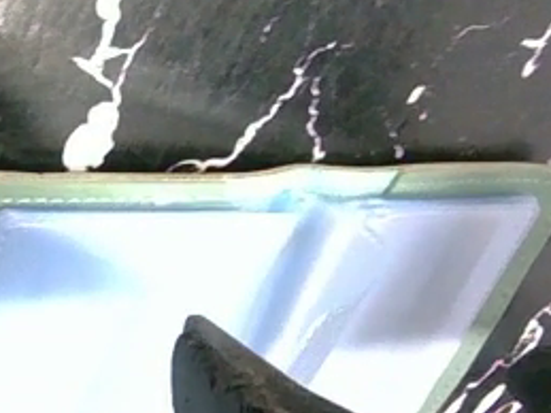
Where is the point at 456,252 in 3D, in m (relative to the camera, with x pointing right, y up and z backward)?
(0.039, -0.010, -0.228)

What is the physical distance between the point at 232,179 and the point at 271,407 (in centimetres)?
7.3

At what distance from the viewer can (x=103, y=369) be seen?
7.15 inches

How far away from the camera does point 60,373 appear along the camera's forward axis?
0.175 meters

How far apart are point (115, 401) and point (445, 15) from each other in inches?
3.85

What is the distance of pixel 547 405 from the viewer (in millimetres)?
233

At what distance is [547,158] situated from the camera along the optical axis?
0.234 meters

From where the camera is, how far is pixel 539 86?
0.215m

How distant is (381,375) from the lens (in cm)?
24.2

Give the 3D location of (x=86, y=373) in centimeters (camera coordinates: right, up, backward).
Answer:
(-3.7, -3.3, -17.9)

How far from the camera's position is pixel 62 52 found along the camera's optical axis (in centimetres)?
13.6

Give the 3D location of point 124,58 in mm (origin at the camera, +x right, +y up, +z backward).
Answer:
(-24, 23, -144)

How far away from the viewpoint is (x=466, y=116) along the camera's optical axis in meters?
0.206

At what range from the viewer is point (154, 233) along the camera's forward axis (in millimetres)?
168

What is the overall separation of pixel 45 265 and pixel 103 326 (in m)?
0.023
